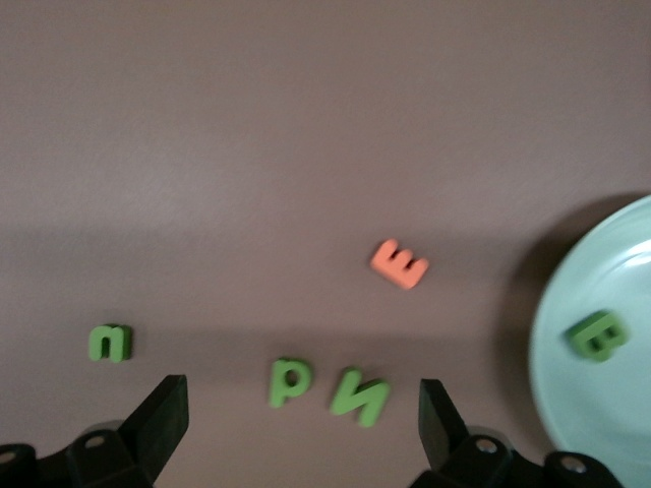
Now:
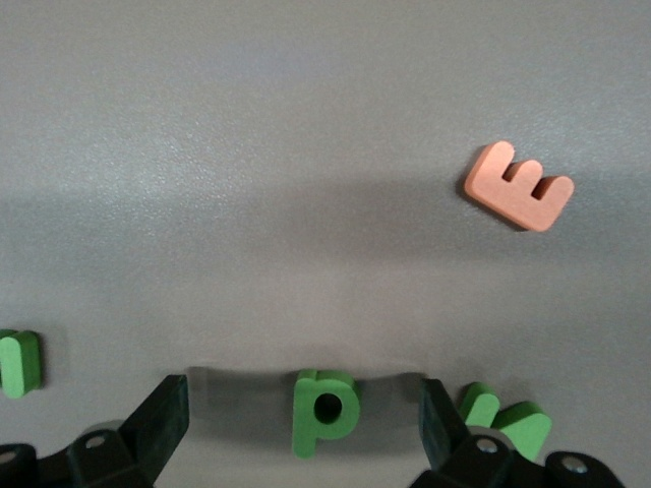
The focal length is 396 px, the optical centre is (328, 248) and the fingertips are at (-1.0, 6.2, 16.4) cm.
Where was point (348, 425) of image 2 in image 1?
[302, 388]
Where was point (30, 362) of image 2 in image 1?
[125, 343]
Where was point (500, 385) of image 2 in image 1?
[367, 367]
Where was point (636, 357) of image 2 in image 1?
[450, 357]
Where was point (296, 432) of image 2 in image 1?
[273, 392]
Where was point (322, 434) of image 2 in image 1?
[288, 393]
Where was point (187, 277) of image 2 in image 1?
[216, 294]
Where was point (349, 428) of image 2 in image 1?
[302, 390]
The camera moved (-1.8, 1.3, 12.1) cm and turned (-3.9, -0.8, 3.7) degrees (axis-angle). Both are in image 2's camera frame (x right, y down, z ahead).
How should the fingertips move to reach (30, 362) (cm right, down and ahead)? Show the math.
In image 1: (125, 343)
Lens distortion: small
Corrected for the turn = (125, 343) rotated by (3.9, 0.8, -3.7) degrees = (140, 327)
Shift in x = 140 − 30 = 110 px
Pixels from centre = 140 − 328 = -188 px
Depth = (focal length × move right − pixels from centre × move ahead) ÷ shift = (396 × (-1.8) − (-188) × 12.1) ÷ 110 = (-712.8 − (-2274.8)) ÷ 110 = 1562 ÷ 110 = 14.2 cm
Right of the camera ≈ -10.9 cm
Down from the camera ≈ 4.2 cm
From the fingertips = (right, down, depth) − fingertips = (-10.9, 4.2, 14.2) − (-1.0, 6.2, 16.4) = (-9.9, -2.0, -2.2) cm
Between the fingers? no
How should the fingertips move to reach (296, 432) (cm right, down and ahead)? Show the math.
In image 1: (273, 392)
Lens distortion: small
Corrected for the turn = (273, 392) rotated by (3.9, 0.8, -3.7) degrees = (288, 365)
Shift in y = 365 − 432 = -67 px
Pixels from centre = 365 − 248 = 117 px
Depth = (focal length × move down − pixels from centre × move ahead) ÷ shift = (396 × 1.3 − 117 × 12.1) ÷ (-67) = (514.8 − 1415.7) ÷ (-67) = -900.9 ÷ (-67) = 13.4 cm
Right of the camera = (x − centre x) × depth ÷ focal length = (296 − 328) × 13.4 ÷ 396 = -1.1 cm
Down from the camera = (y − centre y) × depth ÷ focal length = (432 − 248) × 13.4 ÷ 396 = 6.2 cm
From the fingertips = (right, down, depth) − fingertips = (-1.1, 6.2, 13.4) − (-1.0, 6.2, 16.4) = (-0.1, 0.0, -3.0) cm
Between the fingers? maybe
